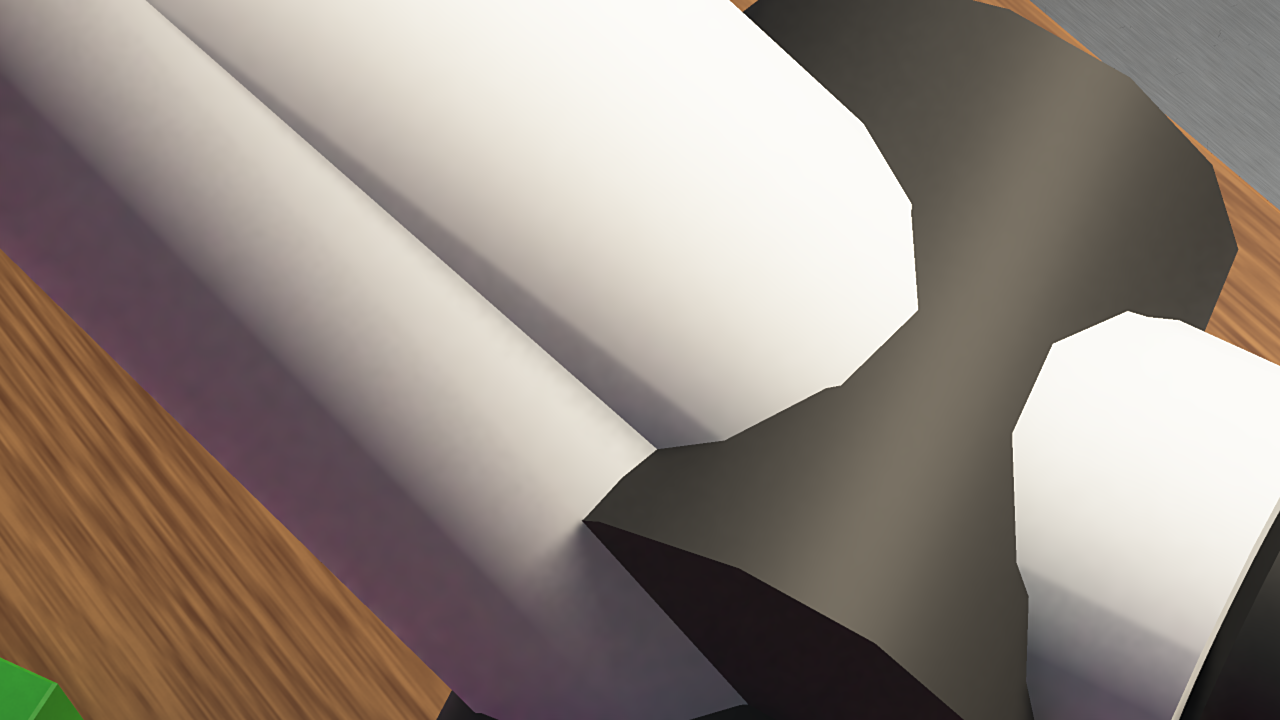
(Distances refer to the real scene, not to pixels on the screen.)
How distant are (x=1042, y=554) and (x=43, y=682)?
344 mm

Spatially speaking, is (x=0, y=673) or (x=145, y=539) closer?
(x=0, y=673)

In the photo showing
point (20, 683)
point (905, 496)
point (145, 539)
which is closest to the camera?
point (905, 496)

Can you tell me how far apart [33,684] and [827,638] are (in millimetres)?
336

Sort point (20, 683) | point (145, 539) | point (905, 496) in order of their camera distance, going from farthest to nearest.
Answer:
point (145, 539) > point (20, 683) > point (905, 496)

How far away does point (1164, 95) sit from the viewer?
185.2 centimetres

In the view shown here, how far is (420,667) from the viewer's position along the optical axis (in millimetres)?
692

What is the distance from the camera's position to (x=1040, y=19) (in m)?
0.775

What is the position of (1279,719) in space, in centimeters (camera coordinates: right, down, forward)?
(9.3, 5.2, 40.4)

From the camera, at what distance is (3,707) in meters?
0.675

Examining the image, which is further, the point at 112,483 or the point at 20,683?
the point at 112,483

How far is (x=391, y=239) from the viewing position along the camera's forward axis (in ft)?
1.187

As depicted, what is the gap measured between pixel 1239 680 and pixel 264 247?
157 mm

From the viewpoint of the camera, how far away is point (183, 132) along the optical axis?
0.343 m

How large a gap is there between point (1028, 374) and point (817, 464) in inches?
1.53

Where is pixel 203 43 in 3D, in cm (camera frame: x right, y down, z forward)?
(-5.3, -3.9, 33.7)

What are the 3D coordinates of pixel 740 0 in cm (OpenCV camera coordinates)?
(2.9, -10.3, 79.4)

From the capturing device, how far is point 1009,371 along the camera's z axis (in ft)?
1.342

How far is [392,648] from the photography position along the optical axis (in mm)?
696

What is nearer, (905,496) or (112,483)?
(905,496)

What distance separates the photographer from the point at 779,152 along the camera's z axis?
0.391 metres

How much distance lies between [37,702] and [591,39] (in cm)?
36.2

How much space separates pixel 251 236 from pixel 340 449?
40mm
